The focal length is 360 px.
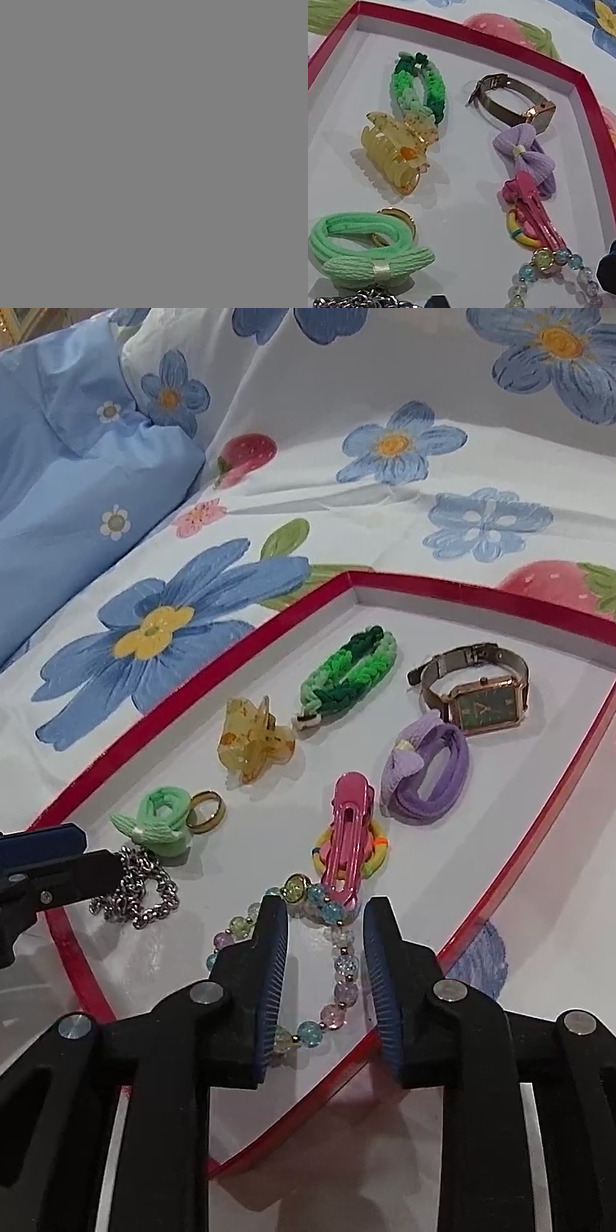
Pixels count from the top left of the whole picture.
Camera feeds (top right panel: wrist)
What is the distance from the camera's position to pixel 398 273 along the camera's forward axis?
0.450 ft

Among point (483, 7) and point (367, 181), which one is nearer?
point (367, 181)

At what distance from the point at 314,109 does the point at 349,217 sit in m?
0.082

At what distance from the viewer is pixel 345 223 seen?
0.151 m

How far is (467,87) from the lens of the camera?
27.7 centimetres

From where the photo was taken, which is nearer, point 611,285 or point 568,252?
point 611,285

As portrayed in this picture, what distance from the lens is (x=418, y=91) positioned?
24.5 cm

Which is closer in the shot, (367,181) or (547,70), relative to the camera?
(367,181)

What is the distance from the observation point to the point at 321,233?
142 mm

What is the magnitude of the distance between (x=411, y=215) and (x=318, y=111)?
0.086 meters

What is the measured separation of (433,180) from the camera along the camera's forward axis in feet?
0.660

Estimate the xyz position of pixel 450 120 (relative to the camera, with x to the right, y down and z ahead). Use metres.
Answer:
(-0.008, -0.023, 0.243)

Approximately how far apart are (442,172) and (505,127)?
0.247 ft

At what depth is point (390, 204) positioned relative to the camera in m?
0.178

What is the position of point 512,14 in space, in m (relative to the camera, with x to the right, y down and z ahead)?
(0.064, -0.157, 0.382)

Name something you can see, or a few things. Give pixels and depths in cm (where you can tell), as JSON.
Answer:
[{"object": "green braided bracelet", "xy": [417, 88]}, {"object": "mint green hair tie", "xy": [366, 248]}, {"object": "purple bow hair tie", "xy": [525, 155]}, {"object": "pink hair clip", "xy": [530, 210], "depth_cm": 19.9}]

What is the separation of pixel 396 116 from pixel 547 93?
15.7 centimetres

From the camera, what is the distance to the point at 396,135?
0.182m
